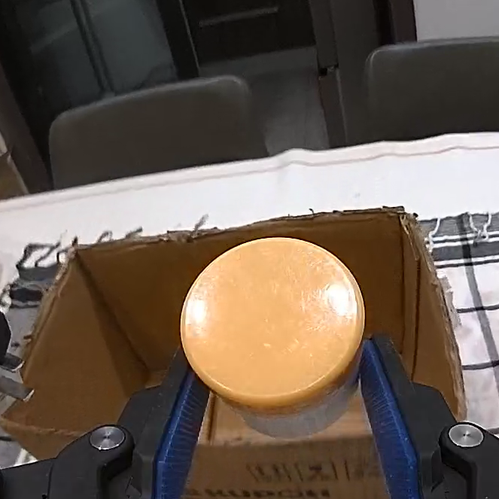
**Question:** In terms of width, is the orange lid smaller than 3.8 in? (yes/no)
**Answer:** yes

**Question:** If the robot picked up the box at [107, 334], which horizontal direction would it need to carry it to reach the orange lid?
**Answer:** right

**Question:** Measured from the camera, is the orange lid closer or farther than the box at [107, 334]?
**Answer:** closer

